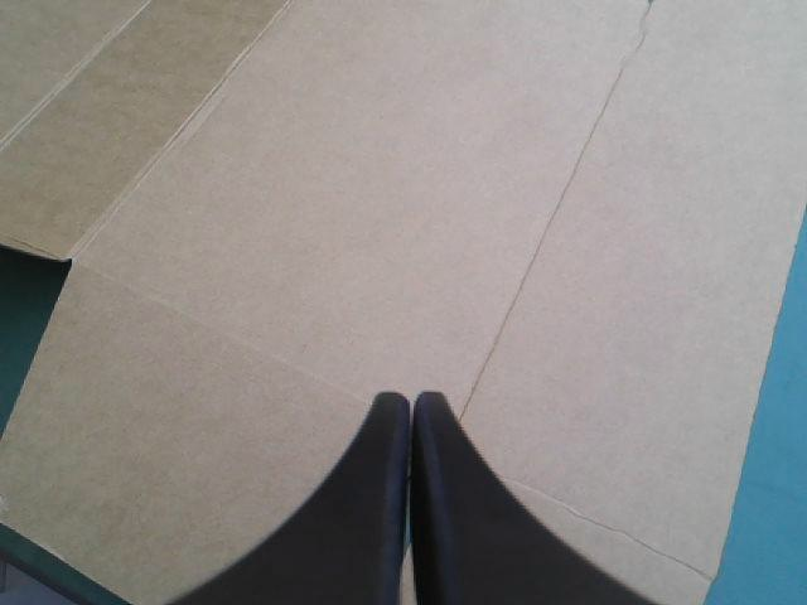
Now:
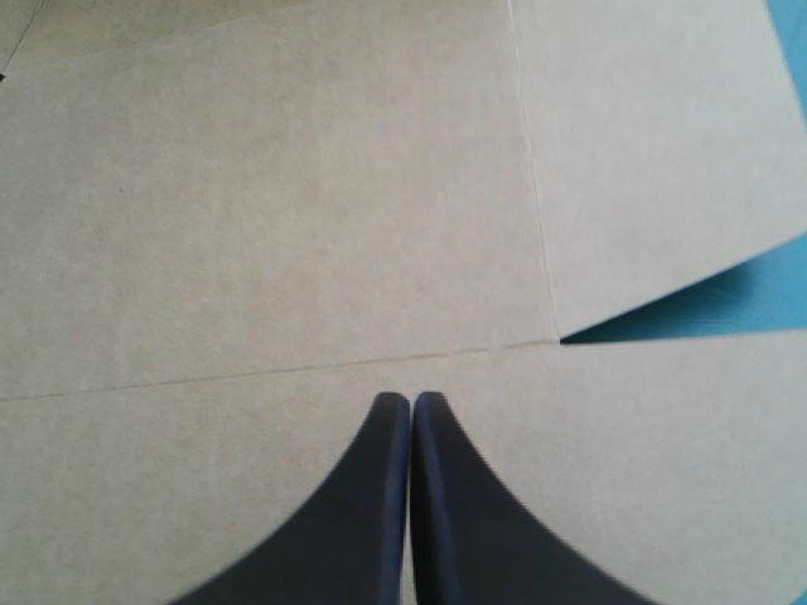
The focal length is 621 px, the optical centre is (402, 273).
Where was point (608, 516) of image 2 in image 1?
hidden
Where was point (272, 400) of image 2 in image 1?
[211, 435]
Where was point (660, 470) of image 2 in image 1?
[588, 488]
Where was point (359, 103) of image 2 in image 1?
[298, 139]
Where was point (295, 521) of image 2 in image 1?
on the gripper
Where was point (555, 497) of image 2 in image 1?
hidden
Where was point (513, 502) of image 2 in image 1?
on the gripper
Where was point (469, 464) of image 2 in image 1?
on the gripper
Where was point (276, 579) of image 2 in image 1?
on the gripper
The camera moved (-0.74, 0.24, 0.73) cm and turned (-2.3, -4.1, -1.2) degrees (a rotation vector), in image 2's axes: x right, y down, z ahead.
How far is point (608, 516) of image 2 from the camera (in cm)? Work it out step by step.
Match in image 1: hidden, so can't triangulate
Depth ~ 21.5 cm
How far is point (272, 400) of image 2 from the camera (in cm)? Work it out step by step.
Match in image 1: (211, 435)
Lens distortion: small
Without the rotation = (211, 435) rotated by (2.3, 4.1, 1.2) degrees = (257, 402)
Parallax in x = 257 - 272 = -15 px
Pixels from centre = 257 - 402 = -145 px
Depth = (focal length * move right - pixels from centre * move ahead) / parallax = (621 * (-0.74) - (-145) * 0.73) / (-15) = (-459.54 - (-105.85)) / (-15) = -353.69 / (-15) = 23.6 cm
